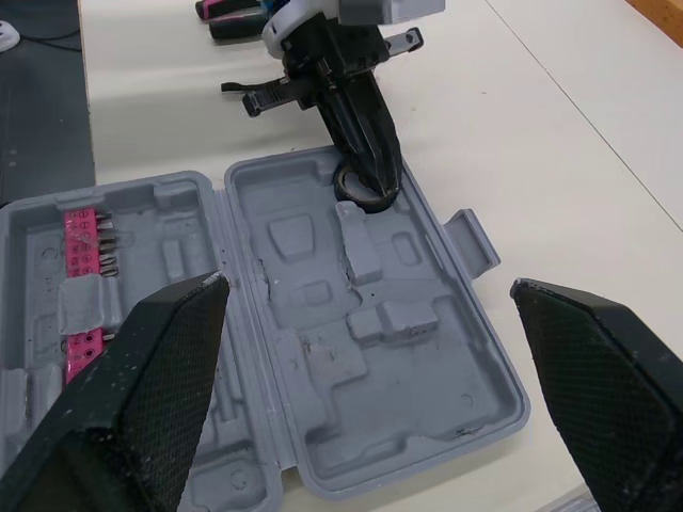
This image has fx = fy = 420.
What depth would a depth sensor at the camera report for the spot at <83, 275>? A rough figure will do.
Approximately 22 cm.
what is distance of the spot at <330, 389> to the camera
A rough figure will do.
Approximately 21 cm.
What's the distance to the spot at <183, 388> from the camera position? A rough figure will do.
Approximately 7 cm.
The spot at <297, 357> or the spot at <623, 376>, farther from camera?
The spot at <297, 357>.
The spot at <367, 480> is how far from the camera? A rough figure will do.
Approximately 19 cm.
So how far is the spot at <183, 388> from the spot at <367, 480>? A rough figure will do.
Approximately 15 cm.
